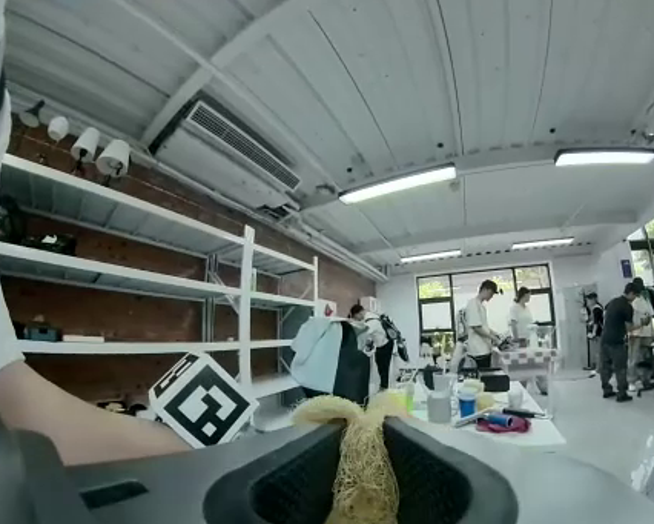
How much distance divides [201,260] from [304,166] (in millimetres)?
1471

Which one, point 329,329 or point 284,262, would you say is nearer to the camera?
point 329,329

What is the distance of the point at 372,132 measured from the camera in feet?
6.89

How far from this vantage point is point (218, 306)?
229.2 centimetres

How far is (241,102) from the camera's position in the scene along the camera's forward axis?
1.80 m

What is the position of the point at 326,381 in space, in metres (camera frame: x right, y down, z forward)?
(-0.017, 0.572, 1.024)

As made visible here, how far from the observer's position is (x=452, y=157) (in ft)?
7.31

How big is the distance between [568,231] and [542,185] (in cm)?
167.2

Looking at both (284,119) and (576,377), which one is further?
(576,377)

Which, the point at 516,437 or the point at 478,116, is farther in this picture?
the point at 478,116

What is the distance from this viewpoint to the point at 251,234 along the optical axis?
6.656 ft

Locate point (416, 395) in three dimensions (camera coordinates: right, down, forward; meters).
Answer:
(0.398, 0.605, 0.885)

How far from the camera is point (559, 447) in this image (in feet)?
0.93

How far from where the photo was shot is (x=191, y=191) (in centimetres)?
227.7

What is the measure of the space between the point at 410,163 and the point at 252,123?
1.66 meters

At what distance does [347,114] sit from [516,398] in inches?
90.20

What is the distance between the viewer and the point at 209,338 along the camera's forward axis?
6.822 feet
